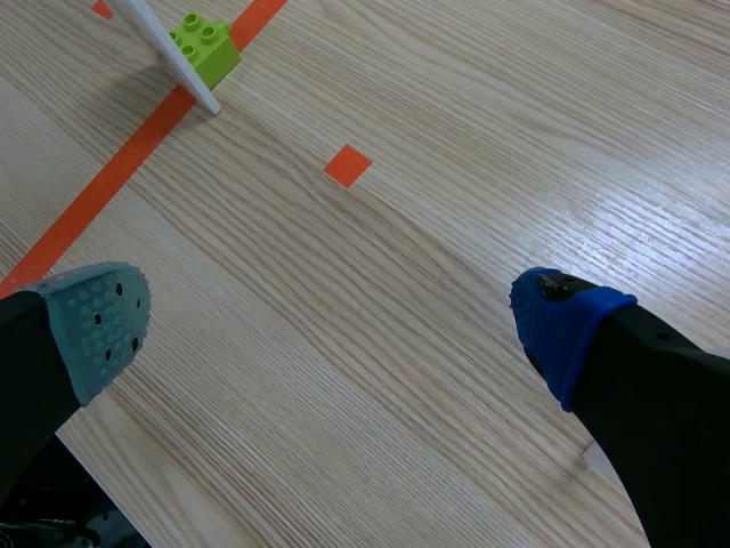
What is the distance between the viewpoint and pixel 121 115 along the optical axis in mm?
277

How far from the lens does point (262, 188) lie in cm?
25.0

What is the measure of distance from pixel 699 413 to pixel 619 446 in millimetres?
22

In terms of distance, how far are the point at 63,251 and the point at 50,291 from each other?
21.7 cm

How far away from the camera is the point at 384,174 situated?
9.49 inches

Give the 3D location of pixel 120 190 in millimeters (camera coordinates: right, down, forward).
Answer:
(-150, -49, 264)

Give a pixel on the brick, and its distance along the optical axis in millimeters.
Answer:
(204, 45), 256 millimeters

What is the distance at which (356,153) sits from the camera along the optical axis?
24.7cm

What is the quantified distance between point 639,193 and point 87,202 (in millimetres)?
306

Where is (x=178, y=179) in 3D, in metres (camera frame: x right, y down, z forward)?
(-0.113, -0.054, 0.260)

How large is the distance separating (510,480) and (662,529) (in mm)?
135

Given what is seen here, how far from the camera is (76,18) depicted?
0.999 feet

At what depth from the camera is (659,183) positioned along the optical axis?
21.7 cm

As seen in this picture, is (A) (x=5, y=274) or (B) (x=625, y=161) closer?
(B) (x=625, y=161)

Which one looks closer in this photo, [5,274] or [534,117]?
[534,117]

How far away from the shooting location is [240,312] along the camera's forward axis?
23.4 cm

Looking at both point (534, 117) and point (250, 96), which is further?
point (250, 96)

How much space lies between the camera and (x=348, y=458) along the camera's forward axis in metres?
0.208
